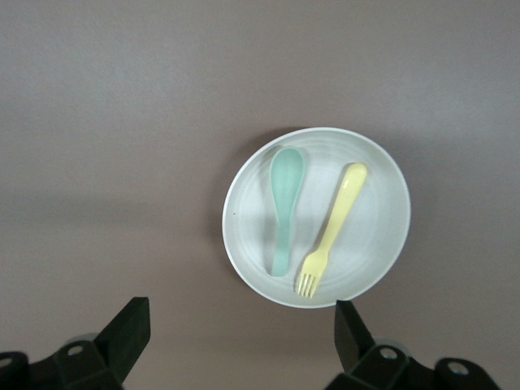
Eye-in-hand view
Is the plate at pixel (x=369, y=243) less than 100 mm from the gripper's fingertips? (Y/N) N
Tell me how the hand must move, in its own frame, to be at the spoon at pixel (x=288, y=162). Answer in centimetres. right by 3.5 cm, up by 8.4 cm and forward by 15.8 cm
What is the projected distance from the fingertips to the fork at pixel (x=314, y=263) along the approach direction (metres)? 0.193 m
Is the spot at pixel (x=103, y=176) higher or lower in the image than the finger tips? higher
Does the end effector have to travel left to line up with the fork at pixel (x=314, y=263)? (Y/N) N
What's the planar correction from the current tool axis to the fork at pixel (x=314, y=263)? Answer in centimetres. right by 7.0 cm and down by 2.9 cm
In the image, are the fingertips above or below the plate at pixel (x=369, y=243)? below
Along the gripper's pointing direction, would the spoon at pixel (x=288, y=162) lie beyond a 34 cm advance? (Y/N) N
